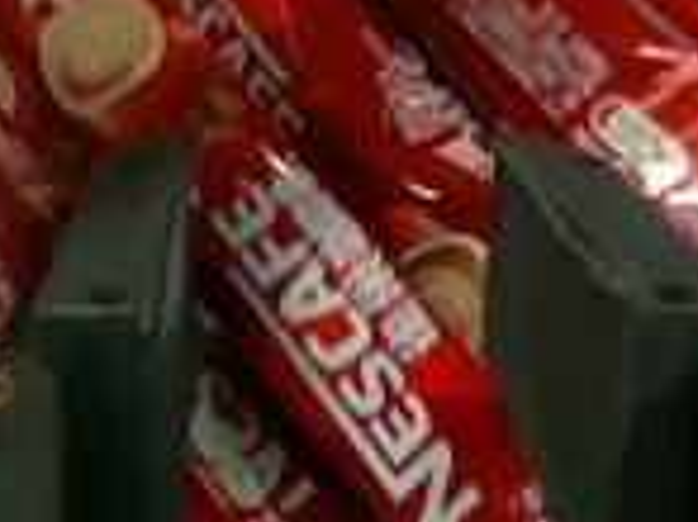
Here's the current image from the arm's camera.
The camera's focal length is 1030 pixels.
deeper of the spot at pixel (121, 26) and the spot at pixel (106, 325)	The spot at pixel (121, 26)
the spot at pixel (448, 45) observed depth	12 centimetres
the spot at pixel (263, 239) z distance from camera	10 centimetres
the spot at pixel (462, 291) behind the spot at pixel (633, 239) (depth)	3 centimetres
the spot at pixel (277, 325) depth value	10 centimetres
